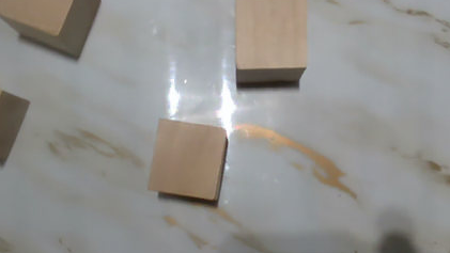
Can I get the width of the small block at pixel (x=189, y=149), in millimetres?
48 mm.
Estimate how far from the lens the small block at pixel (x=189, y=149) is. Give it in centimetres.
32.9 cm.
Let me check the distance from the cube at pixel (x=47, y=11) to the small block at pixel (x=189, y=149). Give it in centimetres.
13.6 cm.
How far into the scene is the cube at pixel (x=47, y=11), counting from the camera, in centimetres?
33.2 cm.
